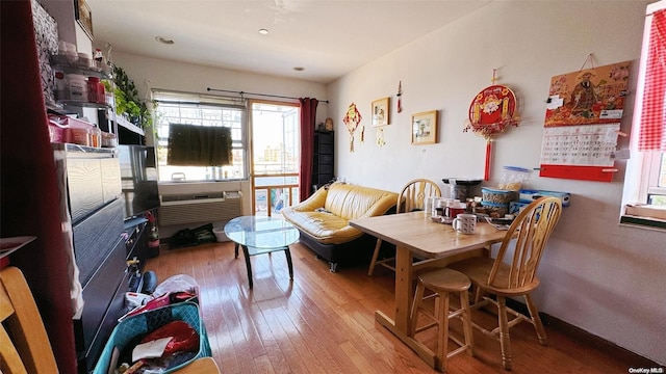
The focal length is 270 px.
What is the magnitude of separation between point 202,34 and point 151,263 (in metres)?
2.56

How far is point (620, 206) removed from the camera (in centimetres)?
156

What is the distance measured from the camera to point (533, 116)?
6.35 feet

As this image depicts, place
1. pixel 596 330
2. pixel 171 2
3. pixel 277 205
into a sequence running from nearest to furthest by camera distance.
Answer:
1. pixel 596 330
2. pixel 171 2
3. pixel 277 205

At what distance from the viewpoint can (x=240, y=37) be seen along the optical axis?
9.09 feet

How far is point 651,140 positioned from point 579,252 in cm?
76

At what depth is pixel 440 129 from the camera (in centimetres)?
263

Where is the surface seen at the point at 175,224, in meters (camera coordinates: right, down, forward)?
(-2.16, 0.52, 3.65)

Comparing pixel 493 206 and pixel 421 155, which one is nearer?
pixel 493 206

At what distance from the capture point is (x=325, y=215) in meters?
3.62

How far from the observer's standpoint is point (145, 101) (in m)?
3.42

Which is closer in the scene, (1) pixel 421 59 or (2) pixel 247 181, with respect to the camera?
(1) pixel 421 59

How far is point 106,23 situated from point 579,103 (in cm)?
390

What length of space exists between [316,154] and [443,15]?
2.64 meters

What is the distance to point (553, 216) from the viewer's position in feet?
5.05

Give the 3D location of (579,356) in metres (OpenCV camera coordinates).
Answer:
(1.49, 1.03, 1.61)

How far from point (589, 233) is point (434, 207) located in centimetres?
93

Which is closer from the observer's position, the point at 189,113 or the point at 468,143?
the point at 468,143

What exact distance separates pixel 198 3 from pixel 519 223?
2.77m

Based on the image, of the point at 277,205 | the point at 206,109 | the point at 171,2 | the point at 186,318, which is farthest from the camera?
the point at 277,205

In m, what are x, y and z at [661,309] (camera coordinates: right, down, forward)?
(1.79, 0.67, 1.45)

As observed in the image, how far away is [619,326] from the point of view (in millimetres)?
1595

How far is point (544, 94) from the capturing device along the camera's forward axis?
186 centimetres
